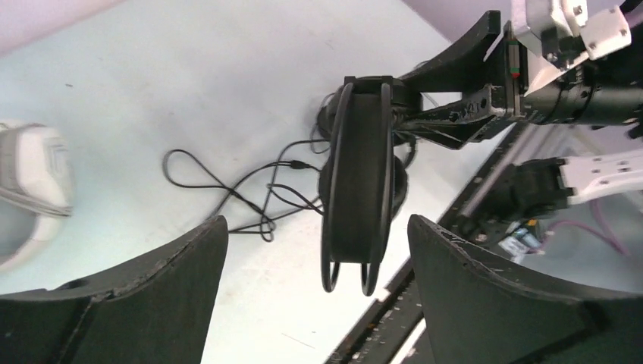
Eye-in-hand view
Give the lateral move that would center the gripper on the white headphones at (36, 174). Roughly 13.6 in left for the white headphones at (36, 174).
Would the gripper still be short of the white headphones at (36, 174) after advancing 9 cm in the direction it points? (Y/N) Y
